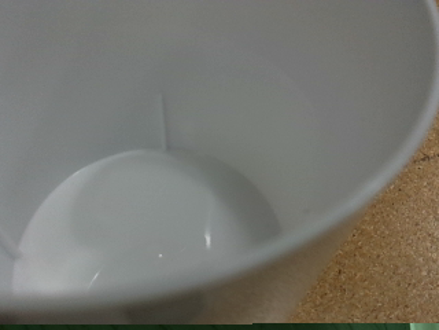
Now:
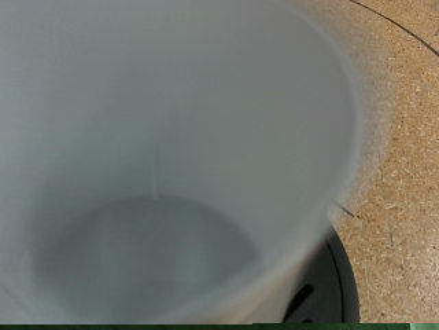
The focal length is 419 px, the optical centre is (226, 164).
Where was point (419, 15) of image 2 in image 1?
out of view
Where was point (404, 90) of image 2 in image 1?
out of view
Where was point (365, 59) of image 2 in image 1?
out of view
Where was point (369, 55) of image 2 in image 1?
out of view
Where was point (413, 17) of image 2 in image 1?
out of view
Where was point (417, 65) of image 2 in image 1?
out of view
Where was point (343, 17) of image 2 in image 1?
out of view
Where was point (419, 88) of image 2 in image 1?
out of view
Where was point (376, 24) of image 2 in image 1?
out of view
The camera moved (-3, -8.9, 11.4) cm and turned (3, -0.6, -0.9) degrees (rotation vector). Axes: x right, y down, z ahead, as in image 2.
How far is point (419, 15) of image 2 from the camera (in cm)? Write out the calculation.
In image 1: out of view, so can't triangulate
Depth by eye ≈ 27.7 cm
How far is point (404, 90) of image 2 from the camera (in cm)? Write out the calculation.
In image 1: out of view, so can't triangulate
Depth by eye ≈ 23.1 cm
